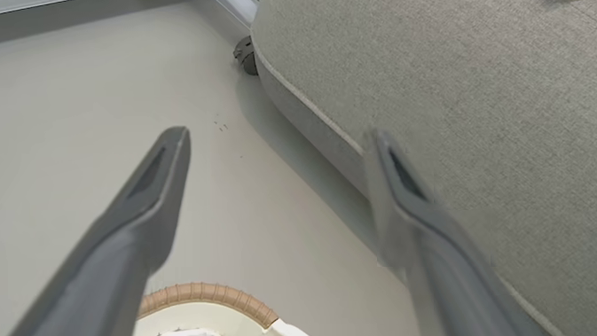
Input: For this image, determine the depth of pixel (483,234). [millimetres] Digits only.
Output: 399
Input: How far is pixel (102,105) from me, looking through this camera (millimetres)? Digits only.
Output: 520
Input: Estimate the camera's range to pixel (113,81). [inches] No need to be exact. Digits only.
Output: 22
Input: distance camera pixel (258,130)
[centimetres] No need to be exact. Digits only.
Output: 58
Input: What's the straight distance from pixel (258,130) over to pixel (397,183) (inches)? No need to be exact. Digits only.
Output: 20
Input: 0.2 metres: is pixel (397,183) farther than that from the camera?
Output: No
